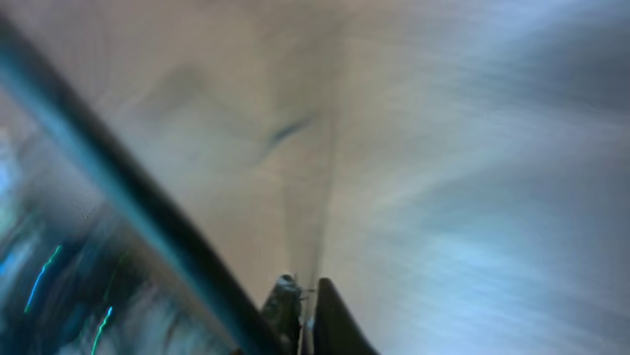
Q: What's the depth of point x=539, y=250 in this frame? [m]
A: ~0.128 m
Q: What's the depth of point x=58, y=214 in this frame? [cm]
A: ~34.0 cm
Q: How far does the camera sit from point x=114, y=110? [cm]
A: ~36.4 cm
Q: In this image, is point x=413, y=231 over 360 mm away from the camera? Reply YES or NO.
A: NO
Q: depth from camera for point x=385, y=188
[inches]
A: ~6.5 in
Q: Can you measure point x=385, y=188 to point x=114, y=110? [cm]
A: ~34.1 cm
